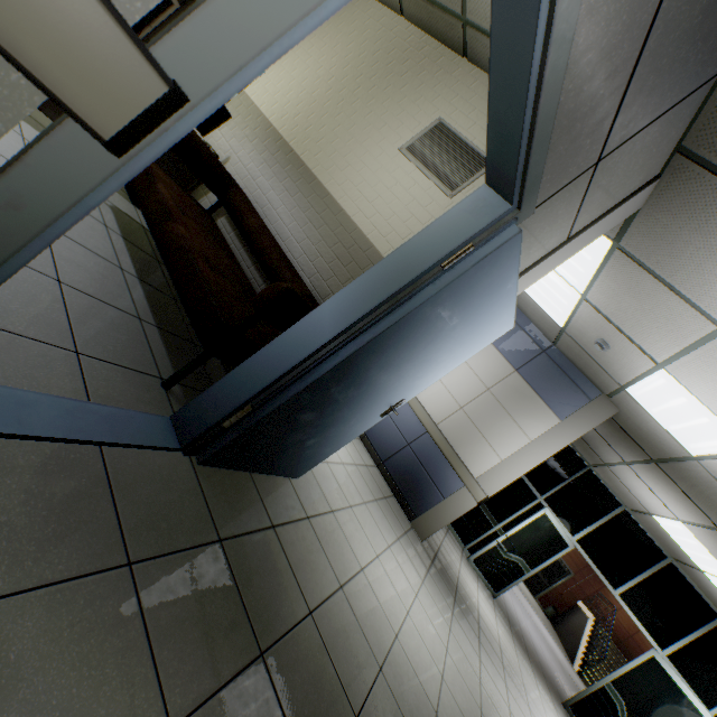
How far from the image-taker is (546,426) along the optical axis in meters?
5.12

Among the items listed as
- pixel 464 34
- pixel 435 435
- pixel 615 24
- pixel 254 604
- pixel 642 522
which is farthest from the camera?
pixel 642 522

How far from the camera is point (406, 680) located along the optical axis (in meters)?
2.40

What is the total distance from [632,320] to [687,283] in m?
0.86

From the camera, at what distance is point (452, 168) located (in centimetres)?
292

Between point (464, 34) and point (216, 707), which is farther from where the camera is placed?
point (464, 34)

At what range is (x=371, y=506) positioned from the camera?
4117mm

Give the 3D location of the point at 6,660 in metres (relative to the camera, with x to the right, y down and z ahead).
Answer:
(-0.85, 0.73, 0.87)

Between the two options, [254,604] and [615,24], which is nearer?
[615,24]

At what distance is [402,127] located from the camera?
3.22 metres

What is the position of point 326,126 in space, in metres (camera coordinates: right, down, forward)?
(-0.31, -2.28, 3.52)

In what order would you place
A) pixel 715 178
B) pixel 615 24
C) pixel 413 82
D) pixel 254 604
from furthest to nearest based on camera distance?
pixel 413 82 > pixel 715 178 > pixel 254 604 > pixel 615 24

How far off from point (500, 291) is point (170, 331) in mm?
2259

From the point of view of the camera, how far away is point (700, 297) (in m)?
2.65

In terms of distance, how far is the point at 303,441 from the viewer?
2334mm

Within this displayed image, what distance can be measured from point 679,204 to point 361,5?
385 centimetres

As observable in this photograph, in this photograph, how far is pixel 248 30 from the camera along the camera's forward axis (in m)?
0.68

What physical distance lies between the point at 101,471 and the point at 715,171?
11.4 feet

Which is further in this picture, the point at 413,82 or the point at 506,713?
the point at 506,713

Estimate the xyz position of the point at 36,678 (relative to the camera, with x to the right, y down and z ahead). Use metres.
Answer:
(-0.80, 0.80, 0.89)

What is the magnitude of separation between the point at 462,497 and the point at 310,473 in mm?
2904

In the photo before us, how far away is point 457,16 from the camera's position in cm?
301

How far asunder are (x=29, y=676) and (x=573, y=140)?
2.55 metres
